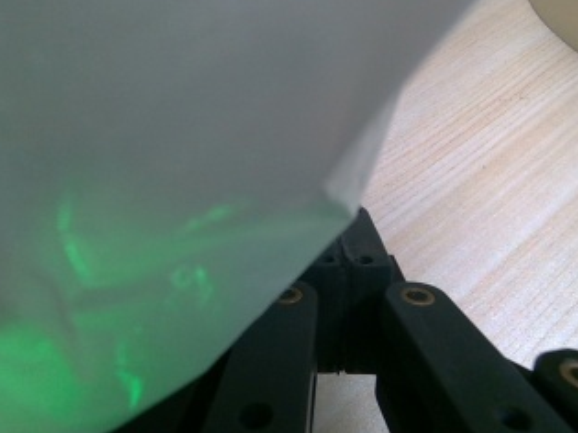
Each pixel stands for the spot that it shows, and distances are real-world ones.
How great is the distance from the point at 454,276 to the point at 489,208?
0.032 meters

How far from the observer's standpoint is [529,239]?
13.5 cm

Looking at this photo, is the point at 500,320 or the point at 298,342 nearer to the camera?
the point at 298,342

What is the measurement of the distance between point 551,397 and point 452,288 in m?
0.073

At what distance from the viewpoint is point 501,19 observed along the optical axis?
0.640 feet

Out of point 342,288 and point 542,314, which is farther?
point 542,314

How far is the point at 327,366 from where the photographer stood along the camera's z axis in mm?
79

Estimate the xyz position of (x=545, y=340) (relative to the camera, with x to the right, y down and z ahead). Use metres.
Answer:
(0.078, 0.037, 0.118)

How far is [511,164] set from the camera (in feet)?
0.494

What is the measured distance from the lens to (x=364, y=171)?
0.447 feet

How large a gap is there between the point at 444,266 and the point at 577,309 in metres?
0.043

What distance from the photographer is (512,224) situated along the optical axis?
0.137m

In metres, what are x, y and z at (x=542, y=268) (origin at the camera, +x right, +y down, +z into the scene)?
(0.084, 0.017, 0.130)

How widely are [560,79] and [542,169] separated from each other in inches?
2.25

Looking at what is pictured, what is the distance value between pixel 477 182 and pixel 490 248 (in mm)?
27

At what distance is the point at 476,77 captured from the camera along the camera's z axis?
173 millimetres

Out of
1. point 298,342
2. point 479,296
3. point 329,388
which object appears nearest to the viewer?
point 298,342

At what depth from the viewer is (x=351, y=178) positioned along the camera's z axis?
0.135 metres

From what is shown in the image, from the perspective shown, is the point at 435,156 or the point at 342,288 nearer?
the point at 342,288

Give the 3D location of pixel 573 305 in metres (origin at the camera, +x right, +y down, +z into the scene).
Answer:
(0.090, 0.028, 0.124)

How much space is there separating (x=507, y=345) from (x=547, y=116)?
10.7 centimetres

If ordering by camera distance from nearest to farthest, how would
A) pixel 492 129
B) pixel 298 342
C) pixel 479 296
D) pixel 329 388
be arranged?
pixel 298 342
pixel 329 388
pixel 479 296
pixel 492 129

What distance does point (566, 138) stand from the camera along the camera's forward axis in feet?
0.522
